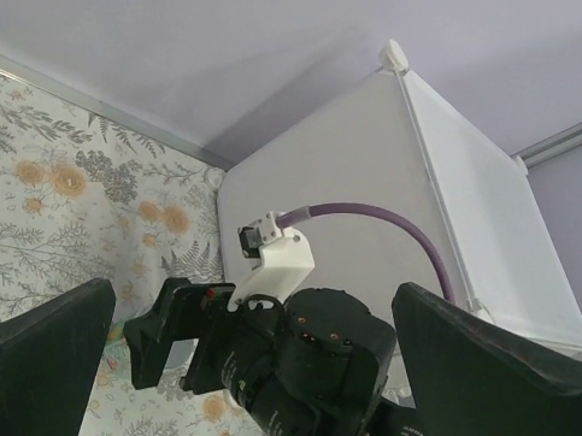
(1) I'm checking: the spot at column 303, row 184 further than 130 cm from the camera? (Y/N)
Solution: N.
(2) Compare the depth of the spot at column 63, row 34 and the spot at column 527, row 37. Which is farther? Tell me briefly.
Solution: The more distant is the spot at column 527, row 37.
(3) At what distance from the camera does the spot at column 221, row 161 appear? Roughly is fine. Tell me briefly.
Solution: The depth is 74 cm.
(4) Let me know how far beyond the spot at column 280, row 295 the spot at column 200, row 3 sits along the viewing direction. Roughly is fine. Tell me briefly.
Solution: Close to 12 cm.
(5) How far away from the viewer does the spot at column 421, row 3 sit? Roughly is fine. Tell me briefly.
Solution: The camera is 54 cm from the spot at column 421, row 3.
